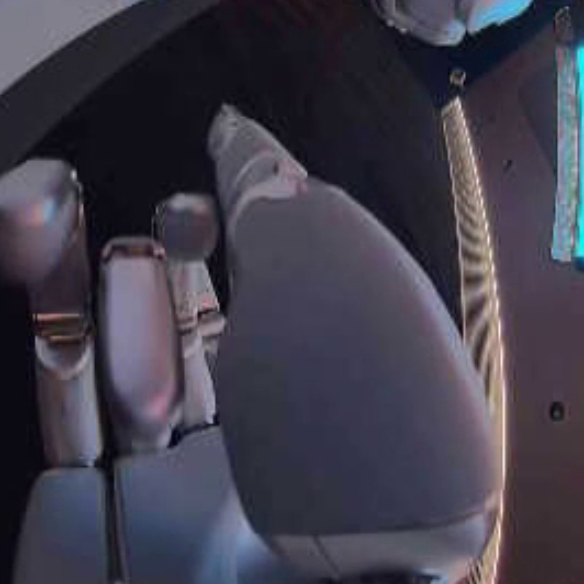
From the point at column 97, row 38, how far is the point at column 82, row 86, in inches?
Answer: 2.1 inches
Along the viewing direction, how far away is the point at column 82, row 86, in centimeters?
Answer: 24.6 centimeters
